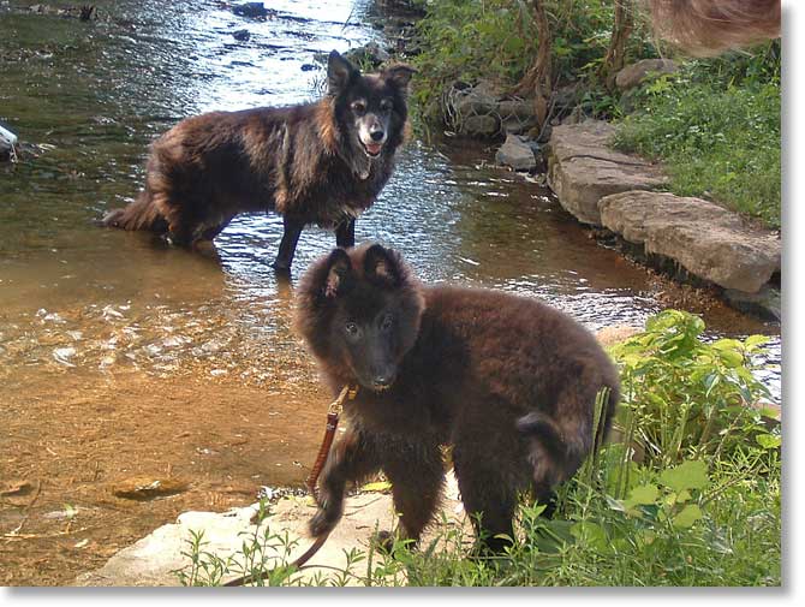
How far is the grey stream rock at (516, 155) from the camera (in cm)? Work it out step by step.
Opposite edges: (494, 158), (536, 158)
Real size ≈ 15.6 cm
Apparent size = 536 − 494 = 42 px
Focal length ≈ 1050 px
Depth = focal length × real size / apparent size = 1050 × 15.6 / 42 = 390.0 cm
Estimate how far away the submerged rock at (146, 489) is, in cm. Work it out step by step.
Opposite edges: (112, 491), (188, 486)
Real size ≈ 14.7 cm
Apparent size = √((188 − 112)² + (491 − 486)²) = 76 px
Depth = focal length × real size / apparent size = 1050 × 14.7 / 76 = 203.1 cm
